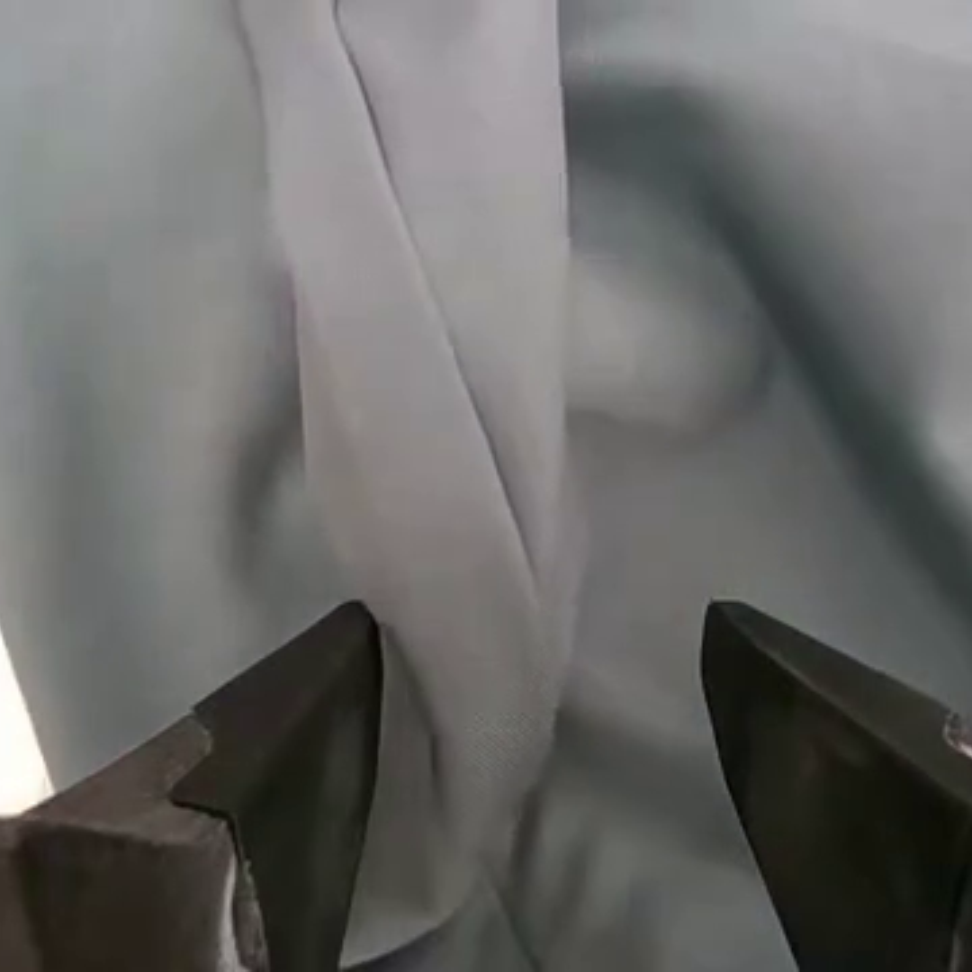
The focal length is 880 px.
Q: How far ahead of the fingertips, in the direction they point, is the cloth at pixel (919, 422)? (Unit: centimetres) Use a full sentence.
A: Looking down the gripper's axis, the fingertips are behind the cloth at pixel (919, 422) by 3.3 cm.
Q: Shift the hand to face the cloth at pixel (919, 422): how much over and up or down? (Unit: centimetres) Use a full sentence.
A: To line the gripper up with the cloth at pixel (919, 422), it should move 6.0 cm right and 2.0 cm up.
